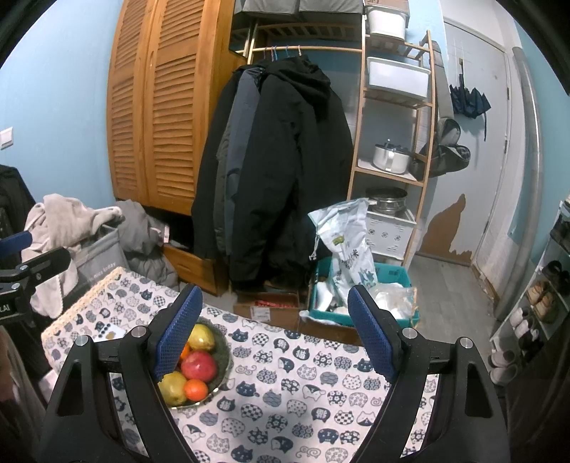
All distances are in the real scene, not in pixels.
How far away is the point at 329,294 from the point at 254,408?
44.8cm

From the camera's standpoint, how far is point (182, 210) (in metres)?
0.889

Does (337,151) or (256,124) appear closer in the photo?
(256,124)

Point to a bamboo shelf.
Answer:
(392, 142)

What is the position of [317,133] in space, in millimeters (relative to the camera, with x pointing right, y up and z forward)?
(130, 306, 634)

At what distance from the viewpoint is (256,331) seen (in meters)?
0.480

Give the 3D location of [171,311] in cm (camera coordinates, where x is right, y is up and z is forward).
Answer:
(-4.6, -3.6, 8.4)

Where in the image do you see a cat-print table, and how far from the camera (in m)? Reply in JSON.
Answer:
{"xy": [302, 391], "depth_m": 0.353}

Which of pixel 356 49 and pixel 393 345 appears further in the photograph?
pixel 356 49

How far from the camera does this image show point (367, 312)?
3.39 inches

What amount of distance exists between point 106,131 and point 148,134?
44.6 centimetres

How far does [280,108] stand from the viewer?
576mm

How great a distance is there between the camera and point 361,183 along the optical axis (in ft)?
3.210

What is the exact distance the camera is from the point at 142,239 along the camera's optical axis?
843 millimetres

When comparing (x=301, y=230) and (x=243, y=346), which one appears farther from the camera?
(x=301, y=230)

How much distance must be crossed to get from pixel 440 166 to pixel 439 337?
855mm

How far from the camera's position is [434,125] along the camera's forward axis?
57.6 centimetres

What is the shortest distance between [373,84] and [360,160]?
0.363m

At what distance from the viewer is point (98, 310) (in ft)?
1.489
